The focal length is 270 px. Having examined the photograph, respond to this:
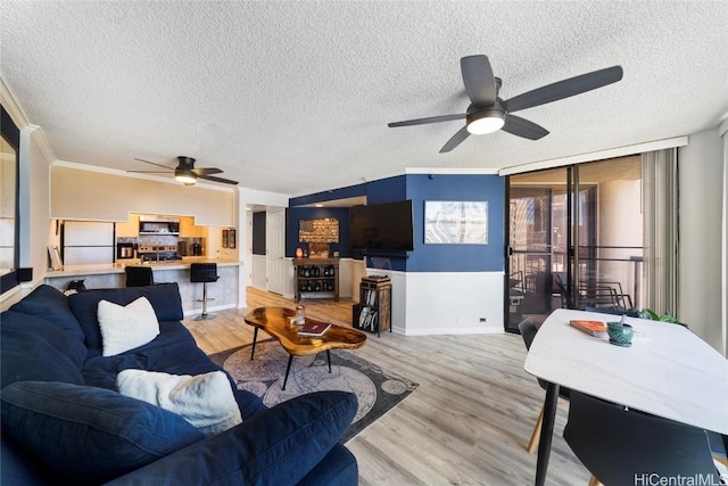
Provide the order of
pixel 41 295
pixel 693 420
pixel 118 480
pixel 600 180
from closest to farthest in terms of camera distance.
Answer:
1. pixel 118 480
2. pixel 693 420
3. pixel 41 295
4. pixel 600 180

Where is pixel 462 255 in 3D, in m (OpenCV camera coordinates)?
(1.47, 0.19, 4.00)

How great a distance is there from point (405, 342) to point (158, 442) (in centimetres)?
328

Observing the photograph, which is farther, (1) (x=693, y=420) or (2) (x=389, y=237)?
(2) (x=389, y=237)

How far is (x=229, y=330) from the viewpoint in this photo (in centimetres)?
396

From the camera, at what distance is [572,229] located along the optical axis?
3.55 m

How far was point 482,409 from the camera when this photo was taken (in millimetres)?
2176

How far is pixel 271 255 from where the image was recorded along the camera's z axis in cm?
678

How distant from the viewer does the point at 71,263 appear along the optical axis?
14.4ft

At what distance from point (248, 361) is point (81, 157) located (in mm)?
3536

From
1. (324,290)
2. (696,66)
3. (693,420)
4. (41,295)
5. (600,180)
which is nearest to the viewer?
(693,420)

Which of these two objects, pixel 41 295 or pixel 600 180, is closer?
pixel 41 295

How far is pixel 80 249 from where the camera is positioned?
4.46 m

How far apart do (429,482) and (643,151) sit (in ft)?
12.6

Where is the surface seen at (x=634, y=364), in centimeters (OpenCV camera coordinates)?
(138, 62, 137)

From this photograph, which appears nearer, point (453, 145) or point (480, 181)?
point (453, 145)

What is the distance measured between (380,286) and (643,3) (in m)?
3.38

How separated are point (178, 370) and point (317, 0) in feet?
7.53

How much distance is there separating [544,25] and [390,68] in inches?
31.8

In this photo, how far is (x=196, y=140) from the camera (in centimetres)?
287

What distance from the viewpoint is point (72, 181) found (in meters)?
3.83

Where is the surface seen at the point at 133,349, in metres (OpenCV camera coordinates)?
(-1.80, 0.83, 2.09)

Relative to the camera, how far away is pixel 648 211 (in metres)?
2.96
